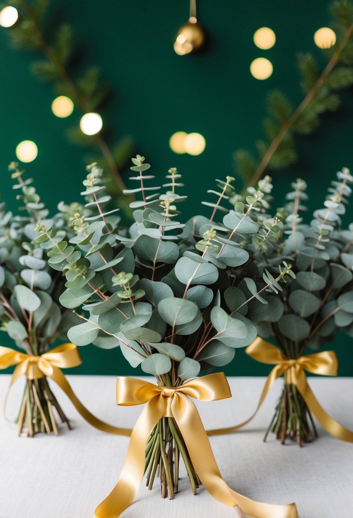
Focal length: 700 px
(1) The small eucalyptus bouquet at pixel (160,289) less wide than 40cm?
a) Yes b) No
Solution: a
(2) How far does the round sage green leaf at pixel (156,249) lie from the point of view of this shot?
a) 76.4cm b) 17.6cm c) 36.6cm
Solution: a
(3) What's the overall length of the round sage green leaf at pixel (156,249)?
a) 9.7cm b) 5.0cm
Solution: b
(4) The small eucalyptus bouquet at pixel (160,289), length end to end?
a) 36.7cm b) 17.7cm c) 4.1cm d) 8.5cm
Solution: a
